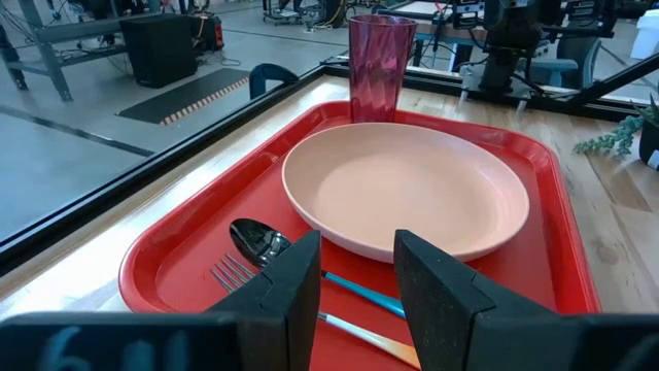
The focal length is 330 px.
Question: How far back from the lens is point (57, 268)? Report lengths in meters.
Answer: 0.277 m.

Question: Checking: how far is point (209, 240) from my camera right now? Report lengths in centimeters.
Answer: 30.9 cm.

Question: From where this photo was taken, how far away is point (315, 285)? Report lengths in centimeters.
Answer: 8.8 cm.

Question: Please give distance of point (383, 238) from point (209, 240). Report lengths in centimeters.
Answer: 16.2 cm.

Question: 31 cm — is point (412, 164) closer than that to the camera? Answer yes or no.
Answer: No.

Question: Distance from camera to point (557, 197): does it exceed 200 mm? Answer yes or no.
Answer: Yes.

